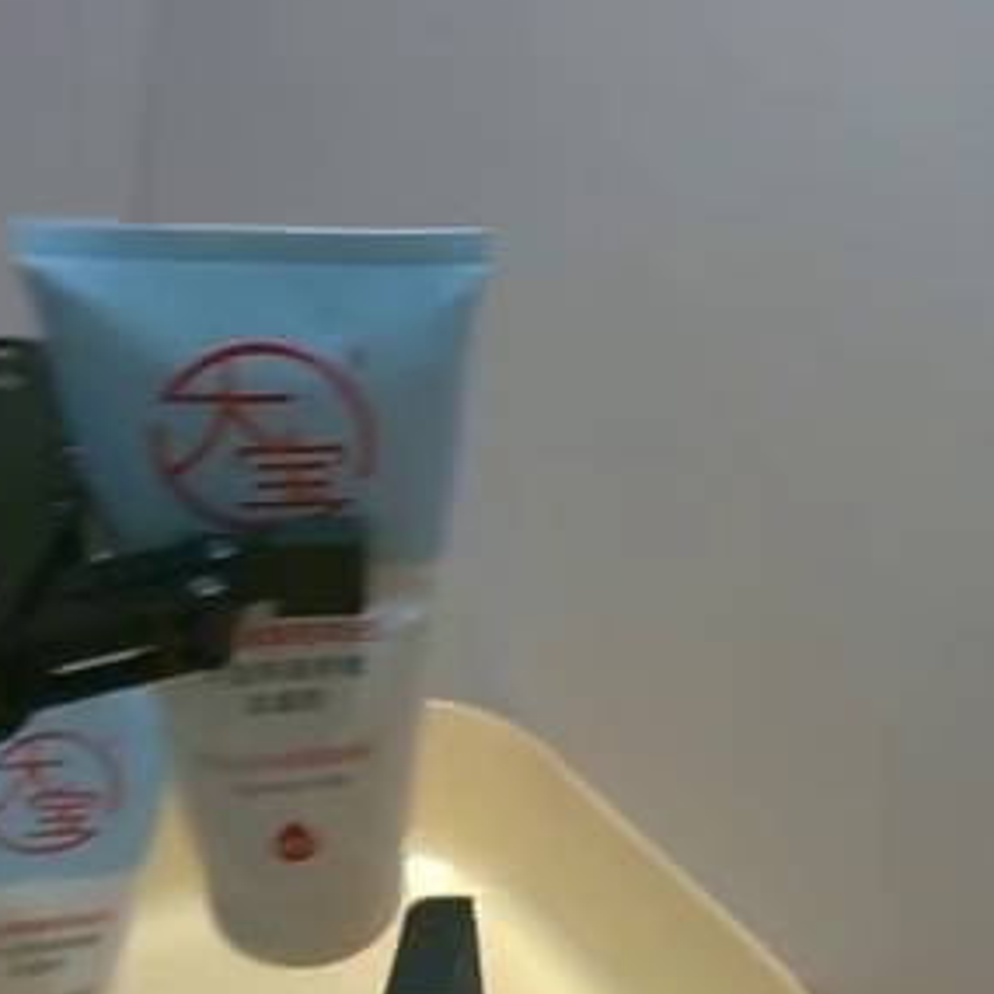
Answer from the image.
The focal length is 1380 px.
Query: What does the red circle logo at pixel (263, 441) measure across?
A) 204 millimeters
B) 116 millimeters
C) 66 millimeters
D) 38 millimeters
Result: D
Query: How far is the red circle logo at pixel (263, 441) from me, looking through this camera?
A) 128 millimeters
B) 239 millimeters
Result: B
